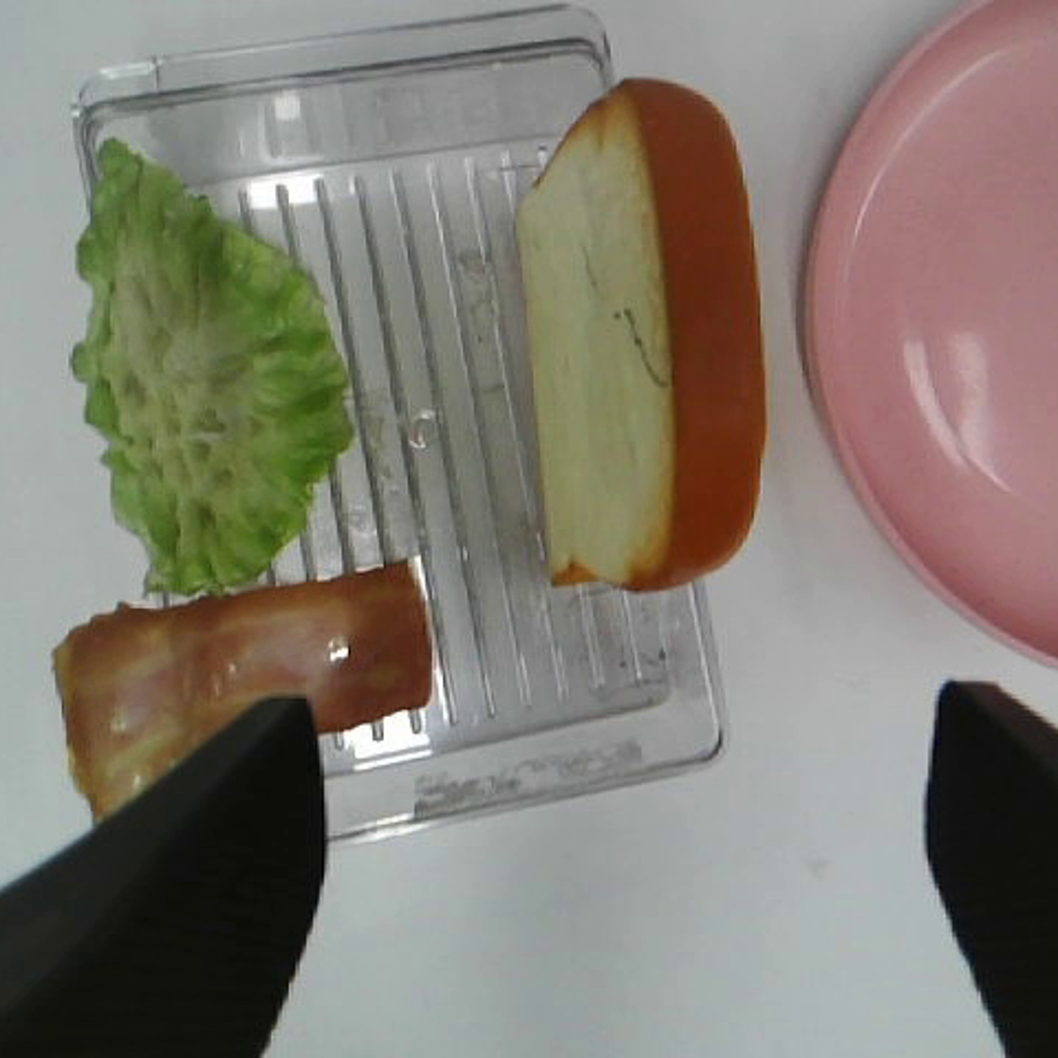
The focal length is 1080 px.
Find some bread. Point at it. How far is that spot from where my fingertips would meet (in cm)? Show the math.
Where the fingertips would meet: pixel (619, 766), depth ~ 12.1 cm
Bread: pixel (638, 333), depth ~ 20.5 cm
Ahead = object depth - fingertip depth = 20.5 - 12.1 = 8.4 cm
Right of the fingertips ~ 0.4 cm
Down from the fingertips ~ -5.9 cm
Total distance = sqrt(ahead**2 + right**2 + down**2) = sqrt(8.4**2 + 0.4**2 + (-5.9)**2) = 10.3 cm
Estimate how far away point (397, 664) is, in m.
0.310
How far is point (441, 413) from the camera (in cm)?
32.0
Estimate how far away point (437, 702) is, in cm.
31.6
